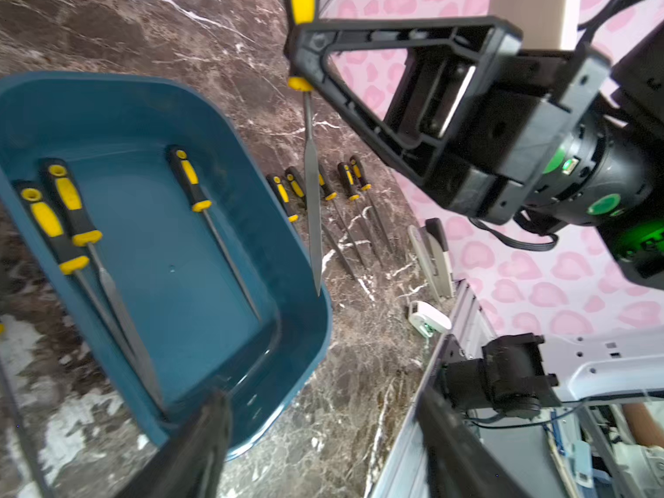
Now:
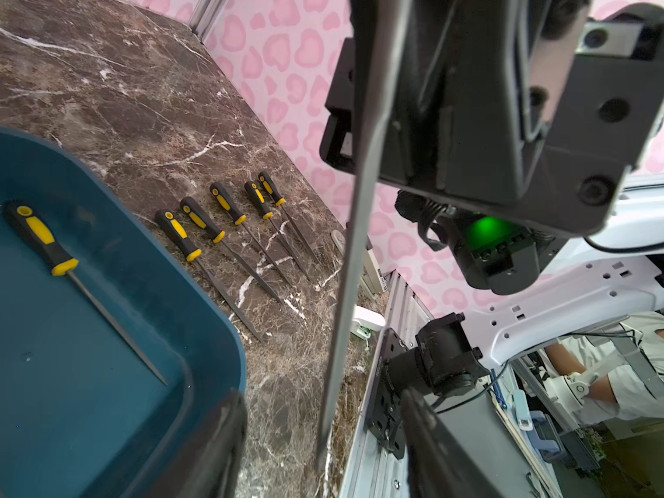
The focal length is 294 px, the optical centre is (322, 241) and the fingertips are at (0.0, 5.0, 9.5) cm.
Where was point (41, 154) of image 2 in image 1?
[202, 110]
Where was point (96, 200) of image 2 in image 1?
[234, 155]
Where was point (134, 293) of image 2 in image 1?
[245, 240]
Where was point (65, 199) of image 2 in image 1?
[209, 150]
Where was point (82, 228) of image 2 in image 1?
[217, 177]
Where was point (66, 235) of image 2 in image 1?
[205, 180]
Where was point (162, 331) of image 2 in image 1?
[262, 276]
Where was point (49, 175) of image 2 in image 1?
[204, 129]
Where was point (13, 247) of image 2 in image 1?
[169, 181]
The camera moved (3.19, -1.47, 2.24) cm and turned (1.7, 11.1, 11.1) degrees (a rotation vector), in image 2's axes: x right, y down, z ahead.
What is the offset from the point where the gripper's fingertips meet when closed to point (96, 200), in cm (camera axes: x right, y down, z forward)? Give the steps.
In image 1: (234, 155)
Lens distortion: small
Corrected for the turn = (234, 155) rotated by (-1.7, -11.1, -11.1) degrees = (153, 183)
Disparity in x = 153 - 96 = 57 px
Pixels from centre = 153 - 322 = -169 px
Depth = (focal length * move right - pixels from centre * move ahead) / disparity = (294 * 3.19 - (-169) * 2.24) / 57 = (937.86 - (-378.56)) / 57 = 1316.42 / 57 = 23.1 cm
Right of the camera ≈ -17.7 cm
Down from the camera ≈ -3.0 cm
Offset = (right, down, depth) - fingertips = (-17.7, -3.0, 23.1) - (0.0, 5.0, 9.5) = (-17.7, -8.0, 13.6) cm
Is that point where the fingertips would close? no
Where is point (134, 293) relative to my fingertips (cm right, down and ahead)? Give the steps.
In image 1: (245, 240)
Lens distortion: small
Corrected for the turn = (245, 240) rotated by (-1.7, -11.1, -11.1) degrees = (183, 271)
Disparity in x = 183 - 134 = 49 px
Pixels from centre = 183 - 322 = -139 px
Depth = (focal length * move right - pixels from centre * move ahead) / disparity = (294 * 3.19 - (-139) * 2.24) / 49 = (937.86 - (-311.36)) / 49 = 1249.22 / 49 = 25.5 cm
Right of the camera ≈ -16.3 cm
Down from the camera ≈ 4.2 cm
Offset = (right, down, depth) - fingertips = (-16.3, 4.2, 25.5) - (0.0, 5.0, 9.5) = (-16.3, -0.8, 16.0) cm
Is that point where the fingertips would close? no
